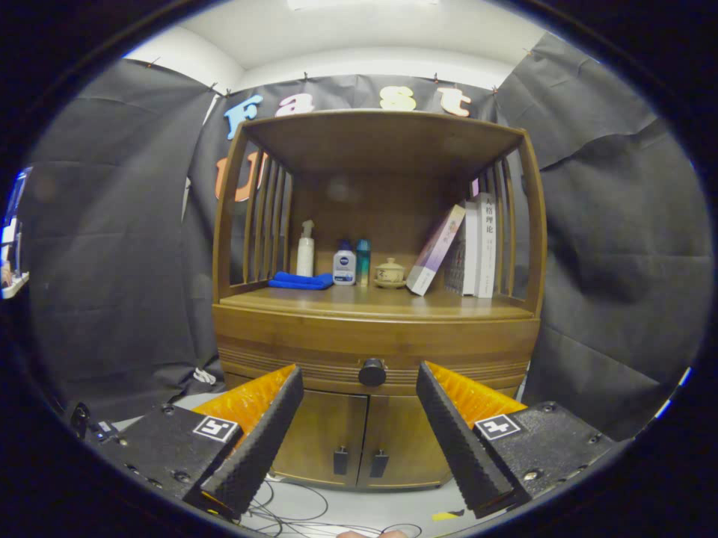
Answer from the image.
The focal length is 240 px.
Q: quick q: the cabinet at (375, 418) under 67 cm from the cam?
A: yes
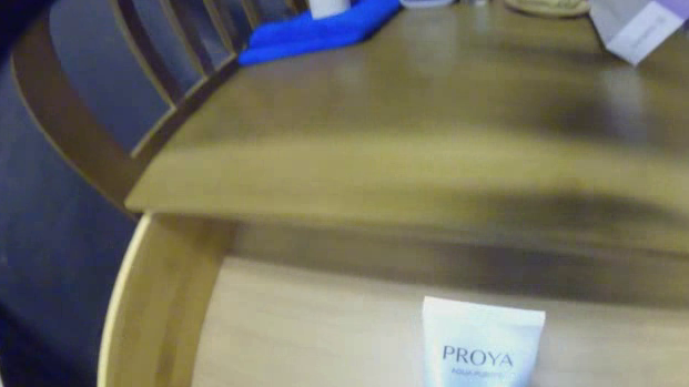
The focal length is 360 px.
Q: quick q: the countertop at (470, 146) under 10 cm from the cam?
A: no
